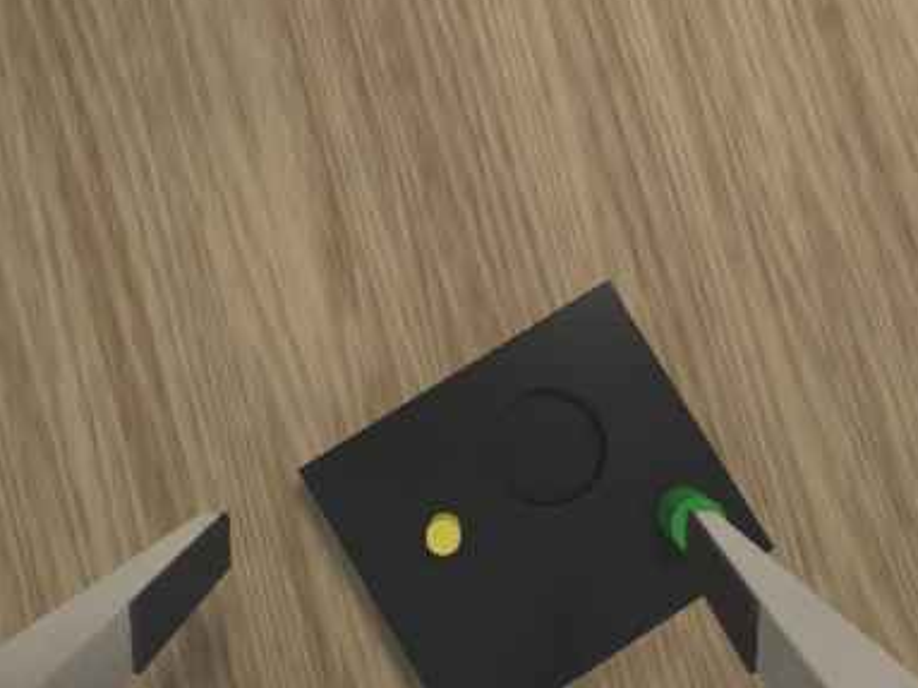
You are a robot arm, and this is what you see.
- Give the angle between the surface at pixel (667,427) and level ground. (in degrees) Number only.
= 0
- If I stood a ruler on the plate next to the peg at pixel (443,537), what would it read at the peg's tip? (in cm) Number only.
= 0.9
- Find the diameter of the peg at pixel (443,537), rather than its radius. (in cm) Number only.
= 1.2
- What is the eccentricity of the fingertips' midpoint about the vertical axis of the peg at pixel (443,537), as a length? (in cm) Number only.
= 1.9
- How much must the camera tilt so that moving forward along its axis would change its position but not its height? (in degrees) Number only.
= 88
